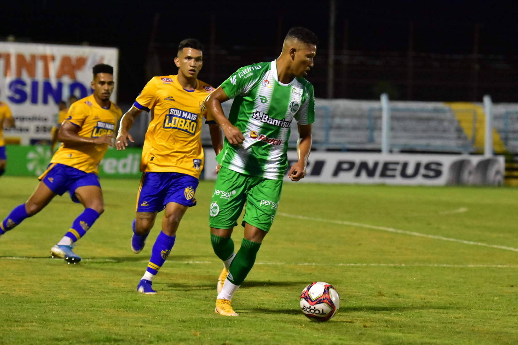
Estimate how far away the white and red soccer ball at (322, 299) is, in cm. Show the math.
Edge pixels: (299, 301), (340, 301)
Physical size ≈ 29.6 cm
Size in the image = 340 − 299 = 41 px
Focal length ≈ 1510 px
Depth = focal length × physical size / size in the image = 1510 × 29.6 / 41 = 1090.1 cm
